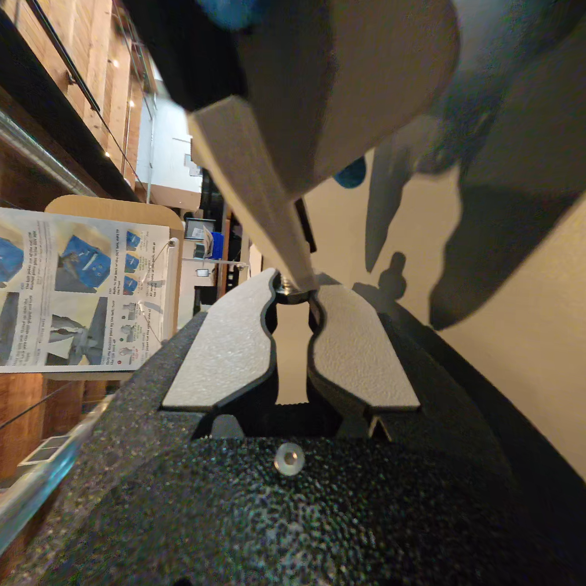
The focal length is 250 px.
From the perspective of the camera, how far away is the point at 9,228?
16.72 inches

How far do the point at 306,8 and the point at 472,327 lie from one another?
9.6 centimetres

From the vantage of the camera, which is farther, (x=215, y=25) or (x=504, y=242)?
(x=504, y=242)

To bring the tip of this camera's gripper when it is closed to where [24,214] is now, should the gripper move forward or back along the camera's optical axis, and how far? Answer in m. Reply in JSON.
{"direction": "forward", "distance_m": 0.284}

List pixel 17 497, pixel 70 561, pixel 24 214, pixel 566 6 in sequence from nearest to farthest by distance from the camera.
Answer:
1. pixel 70 561
2. pixel 566 6
3. pixel 24 214
4. pixel 17 497

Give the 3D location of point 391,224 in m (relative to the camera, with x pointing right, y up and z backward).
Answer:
(0.050, 0.034, -0.124)

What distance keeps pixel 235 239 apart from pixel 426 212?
1864 mm

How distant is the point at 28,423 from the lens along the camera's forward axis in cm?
348.1

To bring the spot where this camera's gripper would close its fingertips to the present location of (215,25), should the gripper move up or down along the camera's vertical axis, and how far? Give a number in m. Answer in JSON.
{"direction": "up", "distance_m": 0.038}

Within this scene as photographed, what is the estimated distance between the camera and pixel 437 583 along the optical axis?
3.6 cm

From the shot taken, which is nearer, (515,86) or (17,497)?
(515,86)

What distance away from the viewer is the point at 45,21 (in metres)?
3.114

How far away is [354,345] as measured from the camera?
8.0cm

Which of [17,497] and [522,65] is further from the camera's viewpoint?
[17,497]

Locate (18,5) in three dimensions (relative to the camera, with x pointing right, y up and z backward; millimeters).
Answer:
(-3380, 3537, -3023)

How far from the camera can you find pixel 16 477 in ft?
10.445

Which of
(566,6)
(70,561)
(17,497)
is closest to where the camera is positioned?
(70,561)

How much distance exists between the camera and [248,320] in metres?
0.090

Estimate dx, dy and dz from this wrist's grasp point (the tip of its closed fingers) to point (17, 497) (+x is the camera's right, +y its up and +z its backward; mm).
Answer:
(-3054, -2287, -2587)

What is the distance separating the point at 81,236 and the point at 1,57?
3.327m

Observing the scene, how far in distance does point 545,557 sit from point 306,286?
7.8cm

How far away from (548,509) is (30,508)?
16.038 feet

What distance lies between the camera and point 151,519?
4.1cm

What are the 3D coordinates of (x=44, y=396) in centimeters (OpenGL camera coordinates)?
(-374.5, -155.2, -370.4)

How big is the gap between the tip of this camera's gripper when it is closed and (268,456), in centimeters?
10.3

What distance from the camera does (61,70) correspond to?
392.4cm

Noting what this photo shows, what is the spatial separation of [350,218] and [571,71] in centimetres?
10.4
